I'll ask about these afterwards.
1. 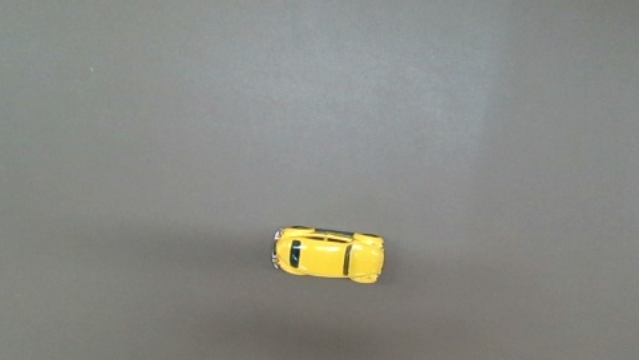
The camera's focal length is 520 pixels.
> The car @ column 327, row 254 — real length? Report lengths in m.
0.106 m
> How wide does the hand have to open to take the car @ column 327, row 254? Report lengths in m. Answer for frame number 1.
0.044 m
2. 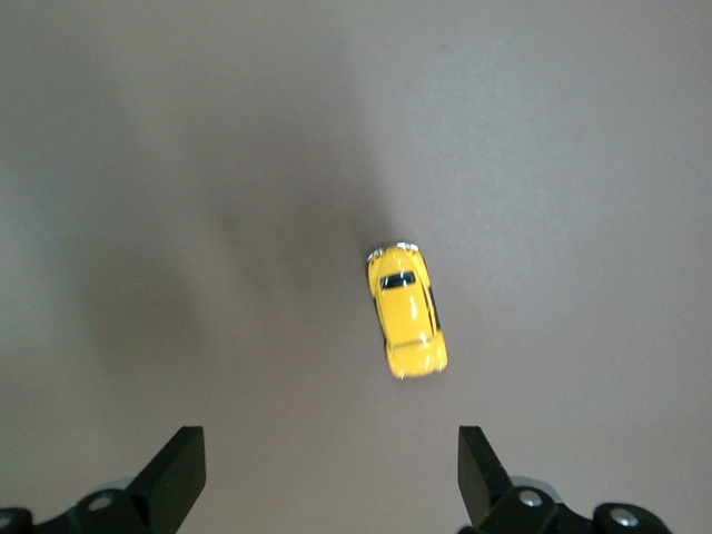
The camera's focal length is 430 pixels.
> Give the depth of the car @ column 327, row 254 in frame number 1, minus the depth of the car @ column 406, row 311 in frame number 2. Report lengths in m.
0.167 m
